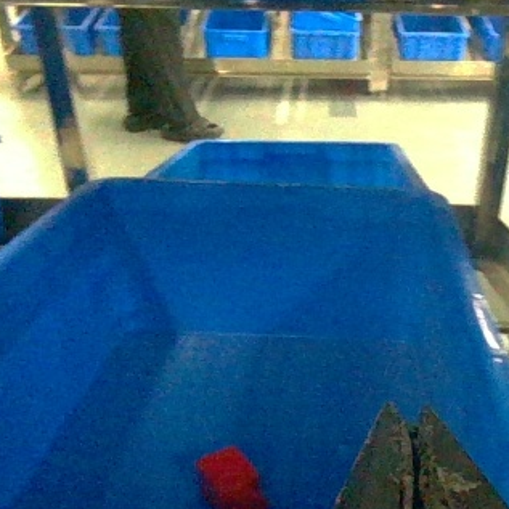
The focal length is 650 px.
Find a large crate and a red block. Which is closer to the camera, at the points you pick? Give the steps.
Large crate: pixel (164, 323), depth ≈ 66.2 cm
Red block: pixel (228, 474), depth ≈ 44.4 cm
Depths: 44.4 < 66.2
Answer: red block
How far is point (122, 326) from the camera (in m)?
0.632
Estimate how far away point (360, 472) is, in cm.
8.2
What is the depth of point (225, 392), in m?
0.586
